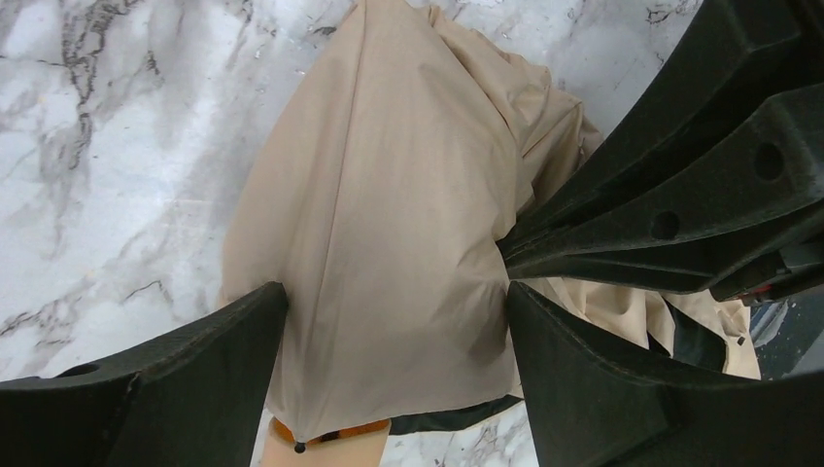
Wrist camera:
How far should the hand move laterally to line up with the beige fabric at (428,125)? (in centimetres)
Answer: 1.1 centimetres to the right.
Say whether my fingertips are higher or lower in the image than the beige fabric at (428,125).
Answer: Lower.
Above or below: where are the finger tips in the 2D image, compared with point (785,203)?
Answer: Below.
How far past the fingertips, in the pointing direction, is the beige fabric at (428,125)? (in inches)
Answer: Approx. 0.9 inches.
